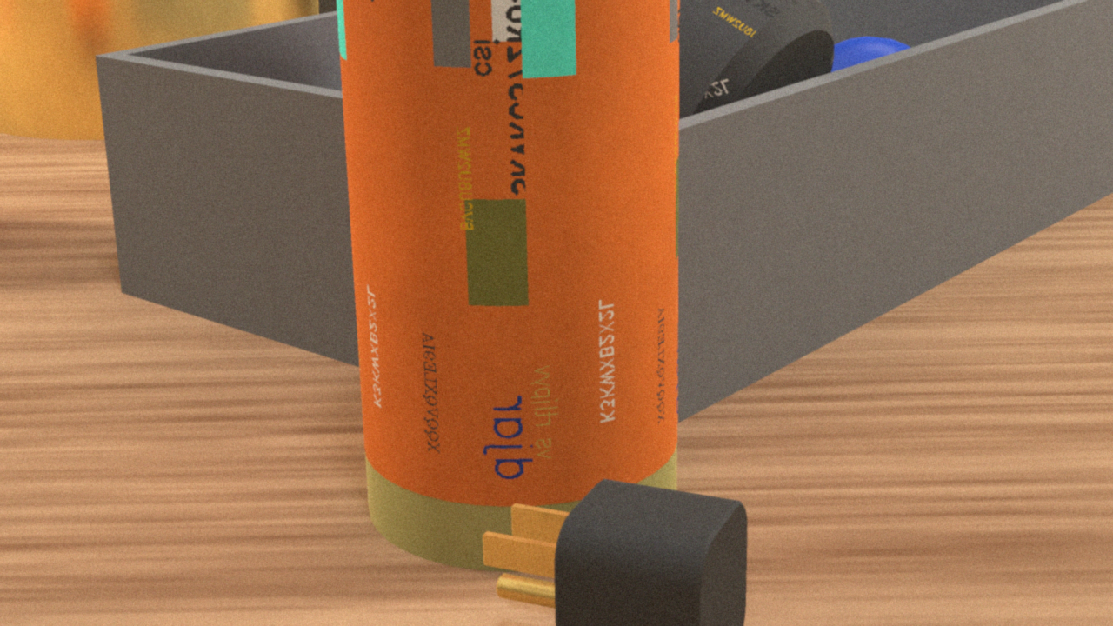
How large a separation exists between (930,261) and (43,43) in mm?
403

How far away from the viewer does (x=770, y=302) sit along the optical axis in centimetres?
44.4

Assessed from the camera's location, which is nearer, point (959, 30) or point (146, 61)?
point (146, 61)

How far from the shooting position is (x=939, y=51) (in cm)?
48.9

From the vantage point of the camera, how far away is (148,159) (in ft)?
1.639

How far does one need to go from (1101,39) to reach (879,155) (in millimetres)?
151

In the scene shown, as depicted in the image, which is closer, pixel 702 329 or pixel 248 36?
pixel 702 329

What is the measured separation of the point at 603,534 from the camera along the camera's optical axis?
0.971 feet

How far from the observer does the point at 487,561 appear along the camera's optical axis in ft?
1.025

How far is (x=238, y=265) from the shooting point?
0.485m

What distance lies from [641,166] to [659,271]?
25 mm

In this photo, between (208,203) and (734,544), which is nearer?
(734,544)

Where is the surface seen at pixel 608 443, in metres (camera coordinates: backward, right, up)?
(-0.345, 0.011, -0.027)

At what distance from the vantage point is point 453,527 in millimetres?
348

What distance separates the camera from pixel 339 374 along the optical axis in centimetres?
45.7

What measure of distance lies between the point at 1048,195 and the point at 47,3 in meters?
0.416

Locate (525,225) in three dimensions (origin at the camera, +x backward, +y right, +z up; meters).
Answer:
(-0.324, -0.006, 0.017)
